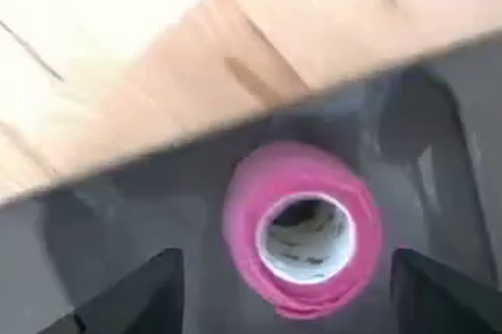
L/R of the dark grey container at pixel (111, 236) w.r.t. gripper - left
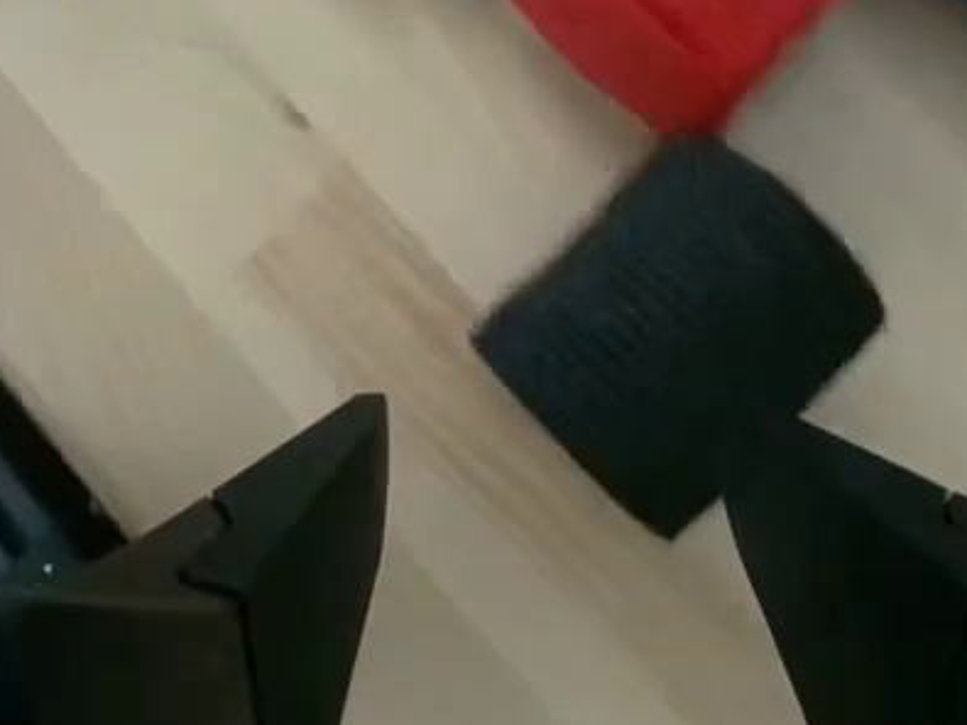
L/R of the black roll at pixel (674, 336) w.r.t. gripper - right
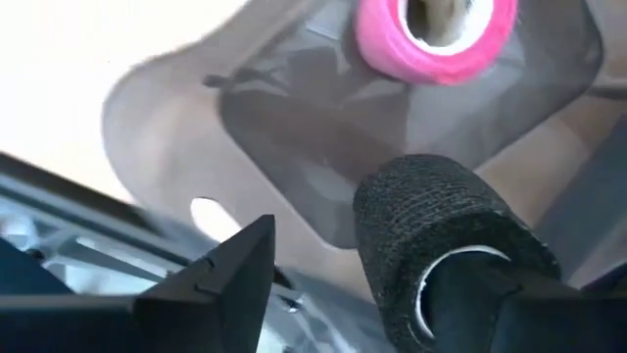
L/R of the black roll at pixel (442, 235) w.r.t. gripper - right
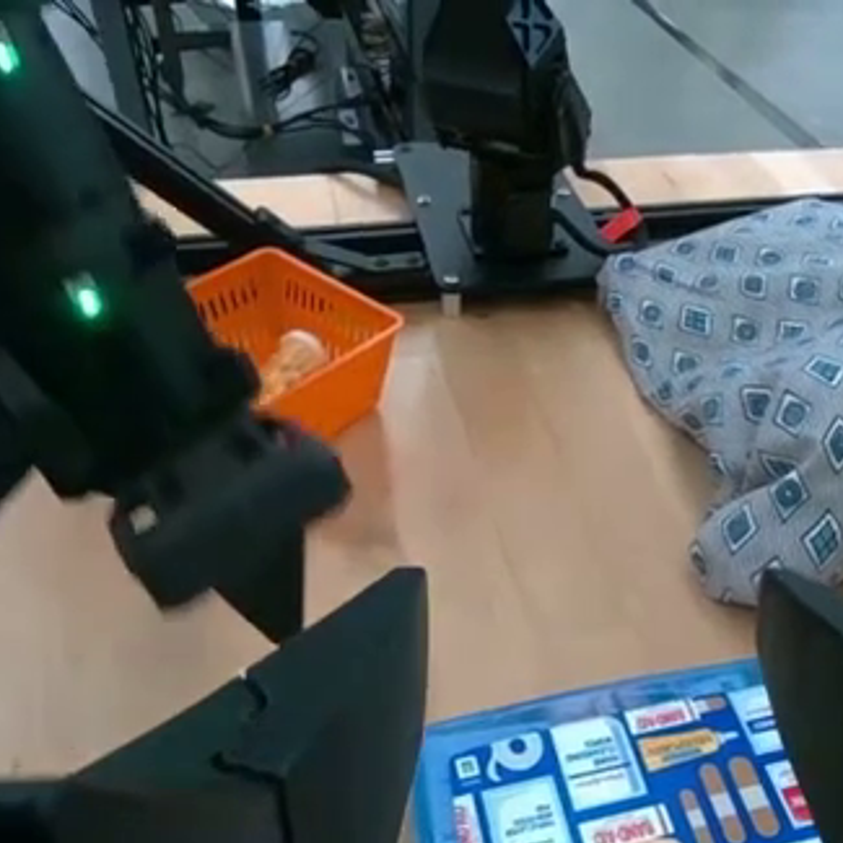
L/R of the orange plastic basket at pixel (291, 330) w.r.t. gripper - left
